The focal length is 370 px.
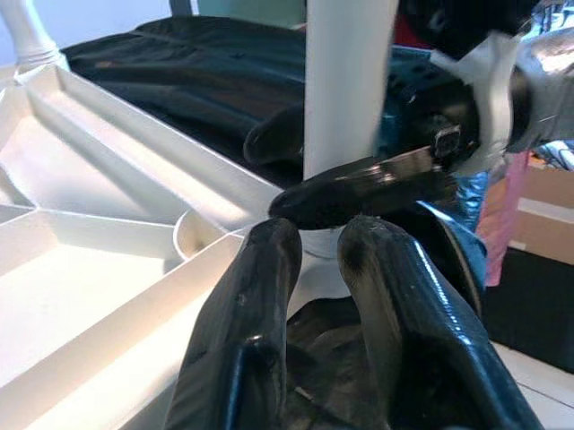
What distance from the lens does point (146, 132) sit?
0.998 ft

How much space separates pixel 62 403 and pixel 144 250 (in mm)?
86

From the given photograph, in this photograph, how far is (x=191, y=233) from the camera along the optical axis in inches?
7.93

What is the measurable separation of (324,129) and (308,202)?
0.031 metres

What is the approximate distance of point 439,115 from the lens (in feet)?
0.519

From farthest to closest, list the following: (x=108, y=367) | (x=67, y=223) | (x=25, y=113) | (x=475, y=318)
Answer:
(x=25, y=113) → (x=67, y=223) → (x=108, y=367) → (x=475, y=318)

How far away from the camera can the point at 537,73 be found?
17.4 cm

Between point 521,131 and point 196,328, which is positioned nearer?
point 196,328

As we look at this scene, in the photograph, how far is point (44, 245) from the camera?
212 millimetres

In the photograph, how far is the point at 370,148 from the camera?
0.154 m

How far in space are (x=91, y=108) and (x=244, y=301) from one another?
14.29 inches

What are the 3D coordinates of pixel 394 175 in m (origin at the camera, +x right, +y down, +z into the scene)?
(0.042, -0.016, 0.145)

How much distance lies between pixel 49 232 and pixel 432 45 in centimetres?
22.8

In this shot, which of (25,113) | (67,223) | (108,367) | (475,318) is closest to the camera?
(475,318)

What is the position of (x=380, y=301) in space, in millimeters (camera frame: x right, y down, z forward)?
(17, 16, 69)

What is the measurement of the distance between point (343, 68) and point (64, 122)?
291mm

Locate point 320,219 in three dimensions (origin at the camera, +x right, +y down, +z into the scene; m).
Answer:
(0.013, 0.002, 0.146)

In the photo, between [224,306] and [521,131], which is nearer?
[224,306]

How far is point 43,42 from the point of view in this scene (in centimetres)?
35.0

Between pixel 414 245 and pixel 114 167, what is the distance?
0.256m

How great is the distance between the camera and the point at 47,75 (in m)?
0.358

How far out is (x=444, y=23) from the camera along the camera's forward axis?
15.4 cm

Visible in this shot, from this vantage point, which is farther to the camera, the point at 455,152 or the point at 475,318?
the point at 455,152
